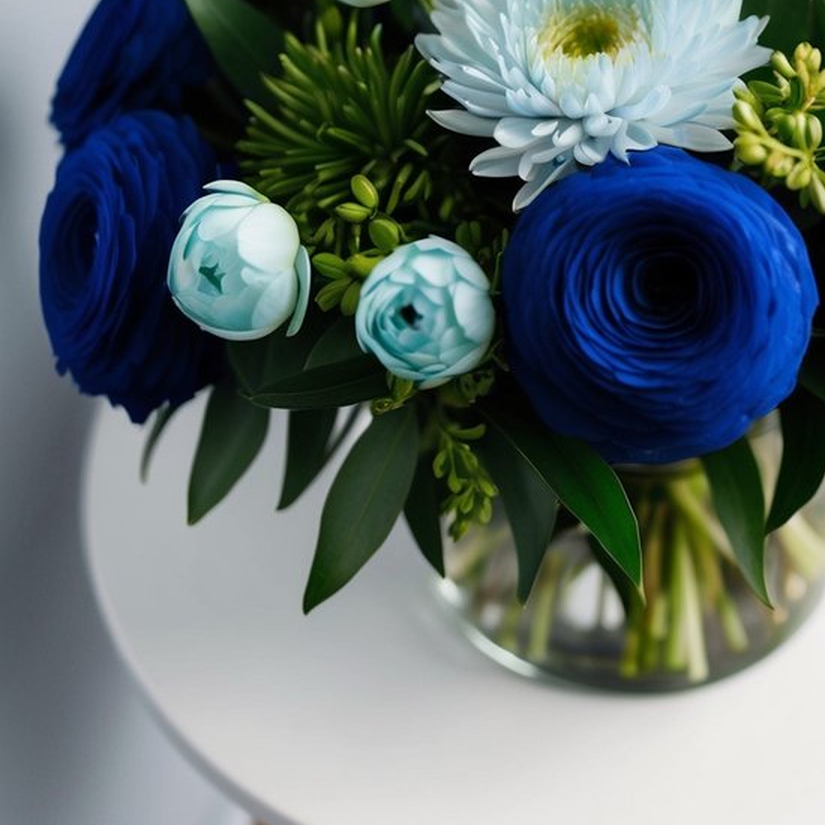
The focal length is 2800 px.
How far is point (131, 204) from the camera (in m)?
0.793
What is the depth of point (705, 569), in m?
0.907
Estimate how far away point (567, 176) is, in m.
0.748
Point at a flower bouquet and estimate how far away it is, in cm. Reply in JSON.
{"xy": [606, 155], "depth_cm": 74.5}
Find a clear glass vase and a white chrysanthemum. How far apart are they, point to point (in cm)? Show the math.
Clear glass vase: at (677, 587), depth ≈ 90.7 cm
White chrysanthemum: at (585, 47), depth ≈ 76.5 cm
Gap in the image plane ≈ 17.6 cm
Depth gap = 90.7 - 76.5 = 14.2 cm
Distance = √(gap in the image plane² + depth gap²) = √(17.6² + 14.2²) = 22.6 cm
